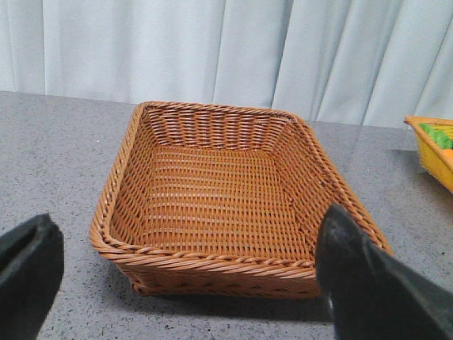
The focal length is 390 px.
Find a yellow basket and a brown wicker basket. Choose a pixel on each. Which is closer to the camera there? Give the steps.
Yellow basket: pixel (434, 160), depth ≈ 54.5 cm
Brown wicker basket: pixel (218, 194), depth ≈ 47.0 cm
Comparison: 47.0 < 54.5
Closer: brown wicker basket
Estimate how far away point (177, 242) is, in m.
0.38
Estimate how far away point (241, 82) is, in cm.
73.4
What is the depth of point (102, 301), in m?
0.32
